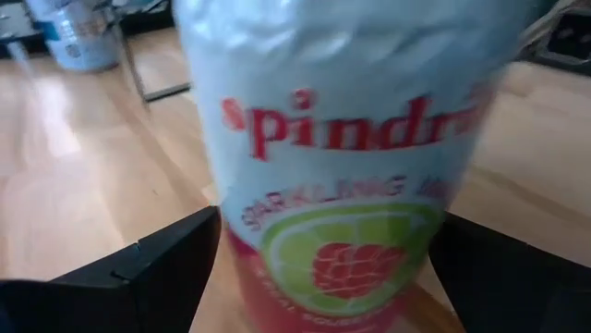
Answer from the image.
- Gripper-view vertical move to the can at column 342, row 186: Up.
